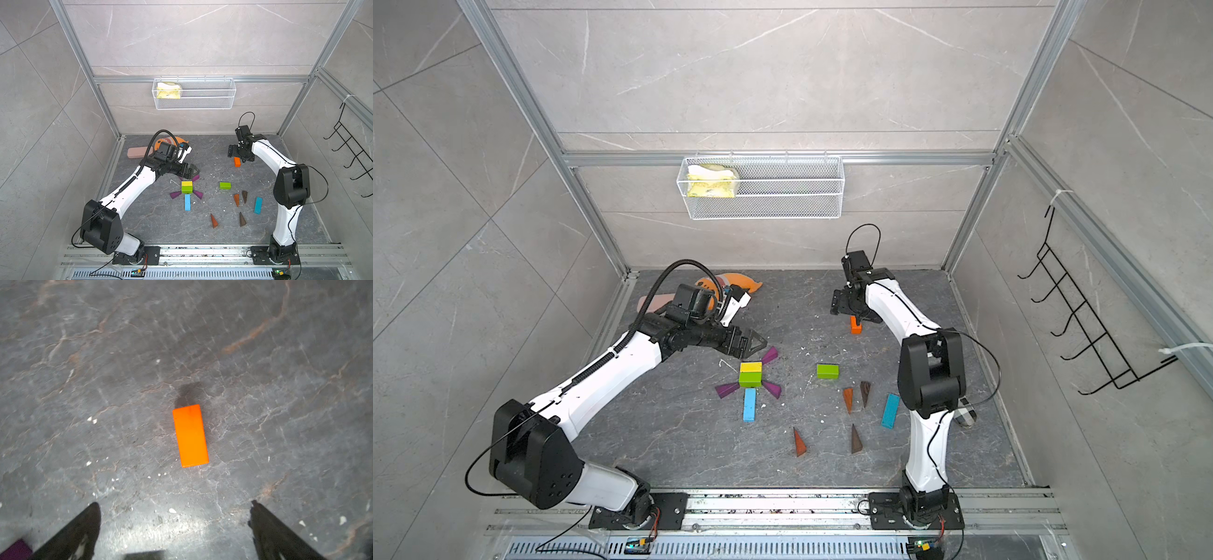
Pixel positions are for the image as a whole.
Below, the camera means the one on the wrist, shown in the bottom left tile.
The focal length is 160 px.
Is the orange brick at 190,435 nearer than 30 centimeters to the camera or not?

Yes

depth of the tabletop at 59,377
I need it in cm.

Maybe 19.0 centimeters.

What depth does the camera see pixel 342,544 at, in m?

0.203 meters, roughly.

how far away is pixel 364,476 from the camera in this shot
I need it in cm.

Roughly 19.9 centimeters from the viewpoint.

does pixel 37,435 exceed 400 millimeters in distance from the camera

No

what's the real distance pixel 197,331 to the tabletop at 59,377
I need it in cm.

Roughly 18.0 centimeters in a straight line.

